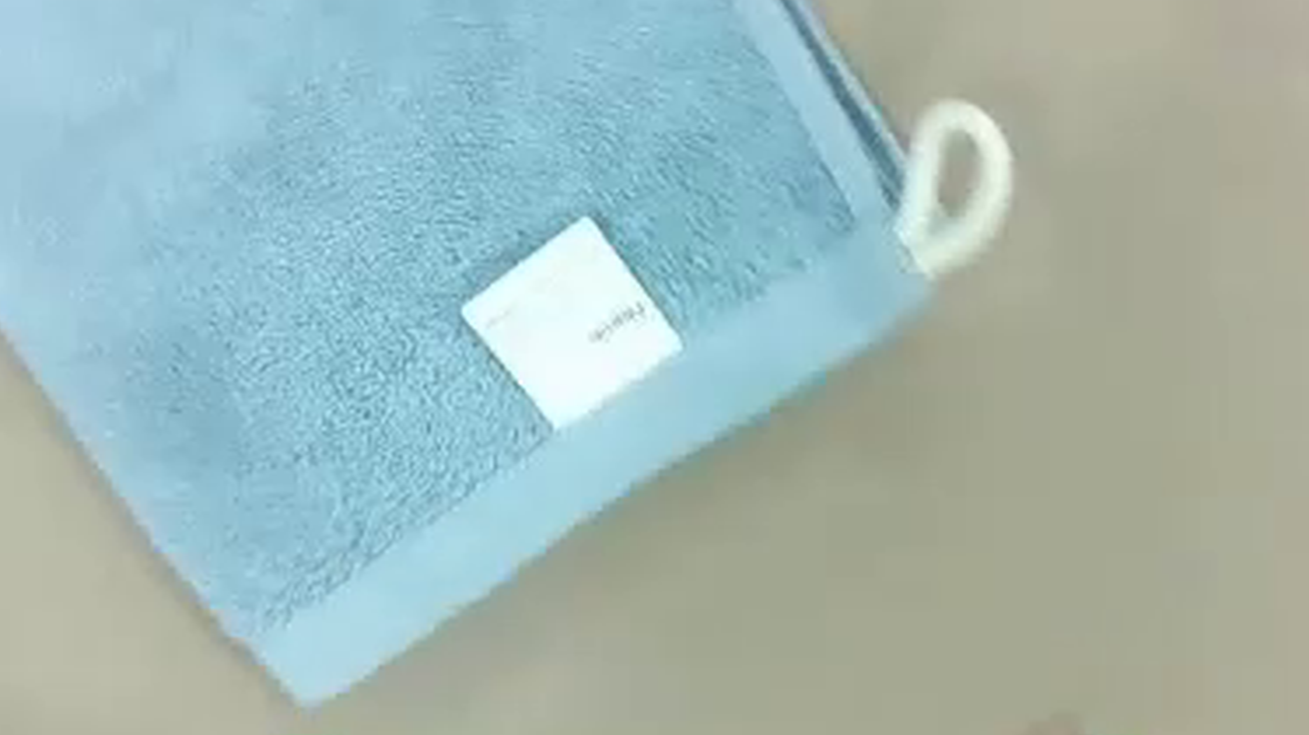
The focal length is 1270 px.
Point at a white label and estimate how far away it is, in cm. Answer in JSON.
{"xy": [568, 323], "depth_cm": 25.4}
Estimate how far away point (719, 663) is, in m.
0.284
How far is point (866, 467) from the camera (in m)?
0.273
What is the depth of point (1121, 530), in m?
0.287
